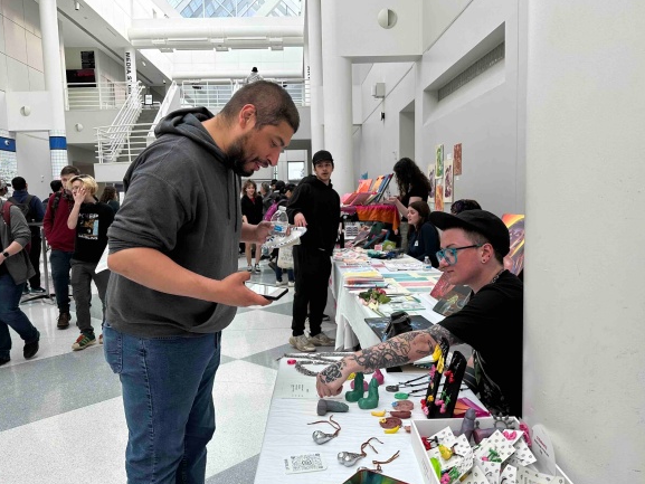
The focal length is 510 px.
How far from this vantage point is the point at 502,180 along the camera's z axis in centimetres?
370

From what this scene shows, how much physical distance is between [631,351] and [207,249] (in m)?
0.94

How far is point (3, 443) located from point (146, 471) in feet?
6.46

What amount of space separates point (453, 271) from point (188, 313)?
94 centimetres

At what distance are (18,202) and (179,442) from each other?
638 centimetres

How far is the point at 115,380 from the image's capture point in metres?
3.65

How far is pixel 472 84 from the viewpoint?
456cm

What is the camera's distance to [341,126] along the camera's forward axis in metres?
6.84

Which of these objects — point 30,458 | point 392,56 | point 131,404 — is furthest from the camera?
point 392,56

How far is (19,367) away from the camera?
4.01m

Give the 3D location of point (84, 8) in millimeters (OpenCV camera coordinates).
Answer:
(-6593, -6462, 14197)

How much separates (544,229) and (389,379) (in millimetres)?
864

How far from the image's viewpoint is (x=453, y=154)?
4844mm

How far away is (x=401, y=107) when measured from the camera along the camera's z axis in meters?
7.48

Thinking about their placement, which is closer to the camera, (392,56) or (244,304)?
(244,304)

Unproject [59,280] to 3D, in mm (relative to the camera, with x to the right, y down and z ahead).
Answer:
(-2650, 384, 5104)

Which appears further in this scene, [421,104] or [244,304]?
[421,104]

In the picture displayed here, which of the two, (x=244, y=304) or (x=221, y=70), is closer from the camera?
(x=244, y=304)

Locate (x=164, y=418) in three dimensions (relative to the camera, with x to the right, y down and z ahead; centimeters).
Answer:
(-41, 46, 131)

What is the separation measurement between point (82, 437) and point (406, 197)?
3475 millimetres

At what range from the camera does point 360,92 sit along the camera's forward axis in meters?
12.4

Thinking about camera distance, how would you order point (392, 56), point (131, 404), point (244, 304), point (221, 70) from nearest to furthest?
point (244, 304)
point (131, 404)
point (392, 56)
point (221, 70)

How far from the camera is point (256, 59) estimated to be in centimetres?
2465
